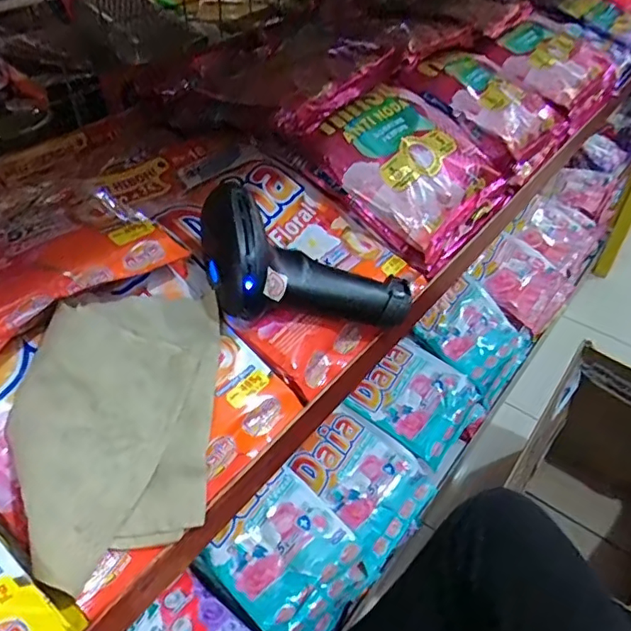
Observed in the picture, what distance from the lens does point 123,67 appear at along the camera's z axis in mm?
757

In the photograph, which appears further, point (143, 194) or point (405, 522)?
point (405, 522)

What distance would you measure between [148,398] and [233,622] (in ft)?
1.142

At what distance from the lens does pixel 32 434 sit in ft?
1.014

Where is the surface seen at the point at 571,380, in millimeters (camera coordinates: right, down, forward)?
(505, 128, 1086)

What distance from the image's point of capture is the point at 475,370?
2.869 feet

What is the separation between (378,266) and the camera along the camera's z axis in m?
0.476

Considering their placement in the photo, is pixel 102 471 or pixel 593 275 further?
pixel 593 275

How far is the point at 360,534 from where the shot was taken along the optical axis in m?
0.688

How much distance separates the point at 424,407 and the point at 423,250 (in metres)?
0.371

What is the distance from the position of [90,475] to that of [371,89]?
0.439m

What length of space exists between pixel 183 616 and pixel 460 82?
0.651 meters

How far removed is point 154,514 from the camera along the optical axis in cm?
32.5

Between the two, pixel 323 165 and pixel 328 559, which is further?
pixel 328 559

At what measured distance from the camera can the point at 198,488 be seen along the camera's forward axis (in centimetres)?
33.5

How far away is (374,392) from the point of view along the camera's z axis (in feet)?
2.730

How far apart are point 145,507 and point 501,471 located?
108.6cm

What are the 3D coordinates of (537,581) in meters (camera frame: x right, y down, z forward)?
(0.243, 0.291, 0.603)

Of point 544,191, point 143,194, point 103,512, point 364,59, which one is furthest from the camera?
point 544,191

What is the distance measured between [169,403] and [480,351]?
2.108 ft

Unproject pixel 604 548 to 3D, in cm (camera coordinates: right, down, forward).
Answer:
(60.9, 49.1, 116.1)

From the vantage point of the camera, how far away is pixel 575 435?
4.149ft

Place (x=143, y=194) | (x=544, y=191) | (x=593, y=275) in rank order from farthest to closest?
1. (x=593, y=275)
2. (x=544, y=191)
3. (x=143, y=194)
